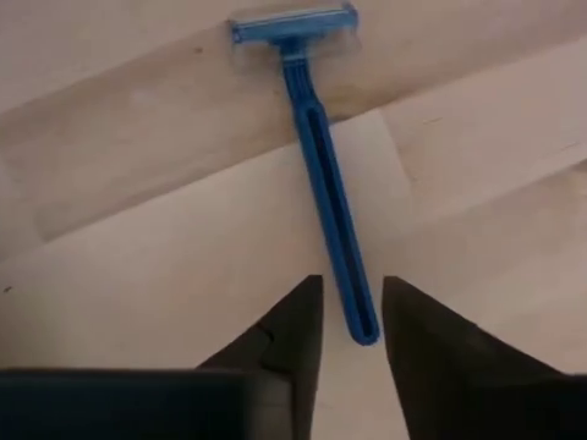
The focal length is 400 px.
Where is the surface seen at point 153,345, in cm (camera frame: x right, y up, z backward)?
(-5.0, -4.5, -14.7)

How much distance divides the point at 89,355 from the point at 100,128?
0.081m

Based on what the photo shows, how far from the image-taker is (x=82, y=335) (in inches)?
5.76

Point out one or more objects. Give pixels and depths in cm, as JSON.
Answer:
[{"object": "thin blue razor", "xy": [324, 183], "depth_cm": 13.4}]

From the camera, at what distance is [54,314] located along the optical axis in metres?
0.146

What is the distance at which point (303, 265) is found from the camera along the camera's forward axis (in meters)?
0.144

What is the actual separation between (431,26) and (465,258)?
85 mm

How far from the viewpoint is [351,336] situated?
14.1cm

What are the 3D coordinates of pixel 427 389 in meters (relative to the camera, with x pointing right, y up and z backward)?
(0.025, -0.031, -0.071)

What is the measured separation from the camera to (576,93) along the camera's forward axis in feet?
0.452

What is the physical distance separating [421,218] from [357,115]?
1.72 inches

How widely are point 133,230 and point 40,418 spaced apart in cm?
11.4

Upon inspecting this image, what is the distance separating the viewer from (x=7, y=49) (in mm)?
138

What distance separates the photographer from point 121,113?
0.140 meters

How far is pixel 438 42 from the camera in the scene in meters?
0.137
